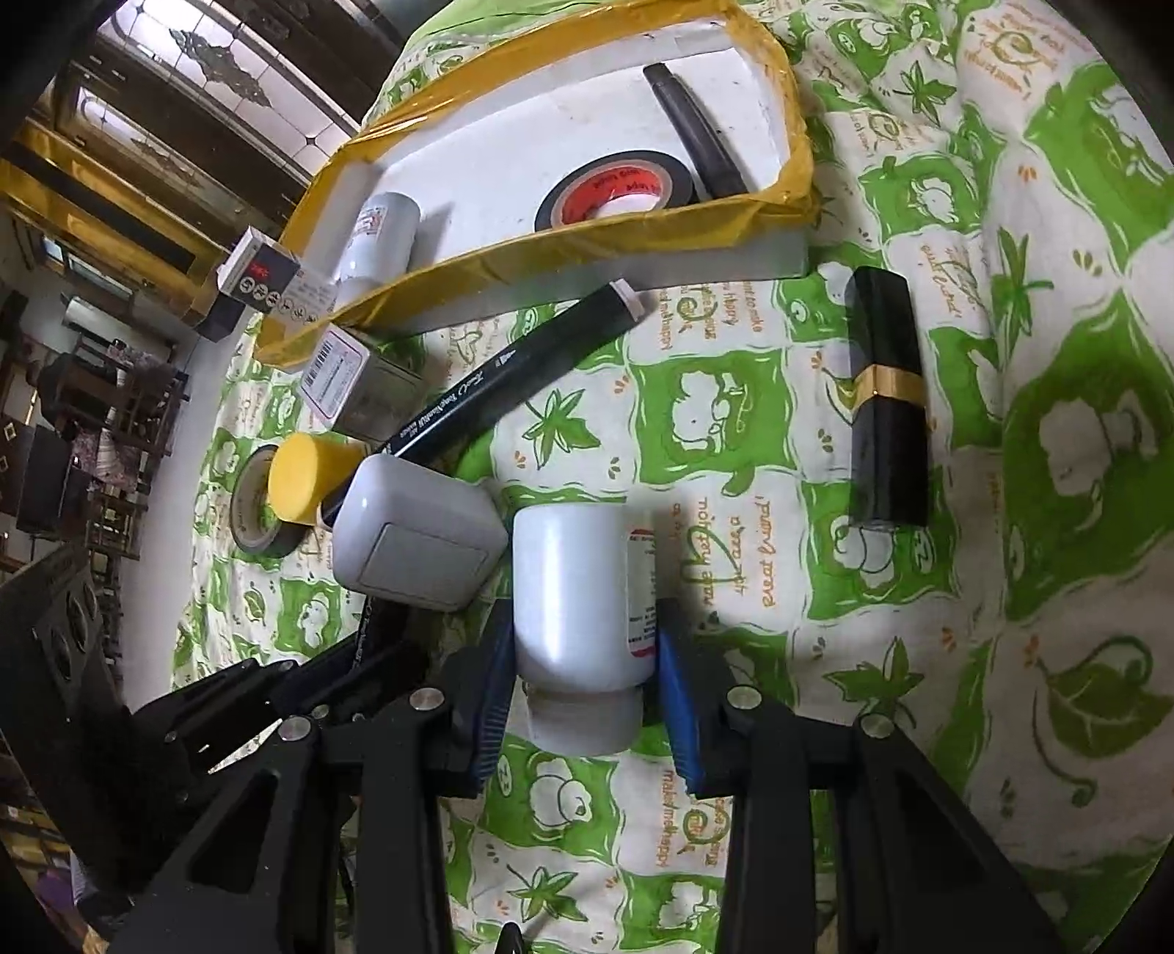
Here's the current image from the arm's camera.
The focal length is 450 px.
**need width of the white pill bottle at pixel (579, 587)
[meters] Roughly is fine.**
Roughly 0.03 m.

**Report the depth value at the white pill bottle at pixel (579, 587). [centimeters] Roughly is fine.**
10 cm, roughly.

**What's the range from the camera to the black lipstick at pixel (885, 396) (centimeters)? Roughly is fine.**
Estimated at 9 cm.

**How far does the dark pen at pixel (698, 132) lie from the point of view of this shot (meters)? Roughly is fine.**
Approximately 0.13 m.

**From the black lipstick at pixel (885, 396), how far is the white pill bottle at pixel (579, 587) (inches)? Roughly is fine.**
Around 3 in, point to point.

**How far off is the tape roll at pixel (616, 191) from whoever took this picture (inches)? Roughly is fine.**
Maybe 6 in.

